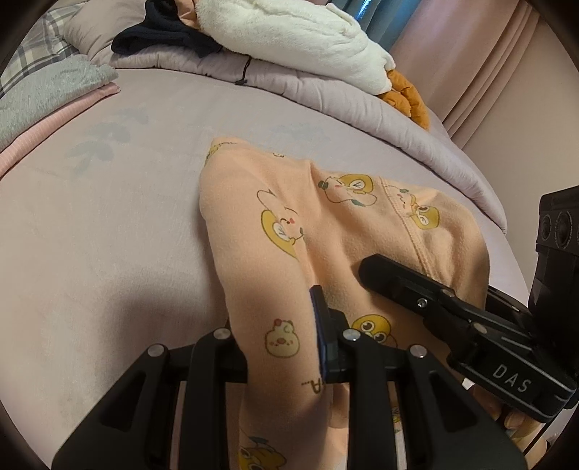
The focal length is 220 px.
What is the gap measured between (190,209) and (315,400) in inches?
6.09

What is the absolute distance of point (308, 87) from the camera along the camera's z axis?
372mm

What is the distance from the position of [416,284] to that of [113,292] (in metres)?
0.175

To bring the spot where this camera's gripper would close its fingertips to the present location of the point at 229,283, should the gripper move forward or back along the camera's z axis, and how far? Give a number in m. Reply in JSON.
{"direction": "back", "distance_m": 0.045}

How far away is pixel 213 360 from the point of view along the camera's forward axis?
0.062 m

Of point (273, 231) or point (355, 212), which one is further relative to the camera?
point (355, 212)

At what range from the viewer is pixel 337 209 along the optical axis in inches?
5.65

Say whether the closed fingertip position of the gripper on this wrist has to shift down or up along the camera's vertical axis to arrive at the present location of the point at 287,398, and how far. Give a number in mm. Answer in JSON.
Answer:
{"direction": "down", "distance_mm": 18}

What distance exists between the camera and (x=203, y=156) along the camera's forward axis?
0.203 m

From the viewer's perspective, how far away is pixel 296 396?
0.061m

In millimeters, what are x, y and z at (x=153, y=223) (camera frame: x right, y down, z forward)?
(-100, -12, 143)

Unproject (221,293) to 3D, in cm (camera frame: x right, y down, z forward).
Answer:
(-4.3, 3.4, 13.5)

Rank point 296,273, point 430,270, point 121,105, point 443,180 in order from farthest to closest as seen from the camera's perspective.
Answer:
point 443,180 → point 121,105 → point 430,270 → point 296,273

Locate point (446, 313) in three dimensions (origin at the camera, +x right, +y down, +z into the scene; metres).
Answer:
(0.074, 0.035, 0.083)

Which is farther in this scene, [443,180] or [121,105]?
[443,180]

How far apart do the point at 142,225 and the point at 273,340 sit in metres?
0.130

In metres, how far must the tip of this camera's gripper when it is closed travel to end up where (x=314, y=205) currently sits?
0.061

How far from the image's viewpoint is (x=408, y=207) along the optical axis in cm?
14.4

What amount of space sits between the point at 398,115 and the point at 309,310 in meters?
0.537

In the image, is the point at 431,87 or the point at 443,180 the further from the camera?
the point at 431,87

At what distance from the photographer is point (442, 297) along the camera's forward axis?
0.089 meters

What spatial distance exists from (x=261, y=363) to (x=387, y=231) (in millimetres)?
106

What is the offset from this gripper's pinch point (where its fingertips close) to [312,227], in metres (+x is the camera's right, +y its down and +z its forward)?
(0.014, -0.042, 0.004)

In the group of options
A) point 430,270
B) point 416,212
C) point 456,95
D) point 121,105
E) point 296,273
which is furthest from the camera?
point 456,95

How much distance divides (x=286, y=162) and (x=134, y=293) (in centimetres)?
13.7

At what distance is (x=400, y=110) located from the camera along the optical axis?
520mm

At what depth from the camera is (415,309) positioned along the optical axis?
0.099m
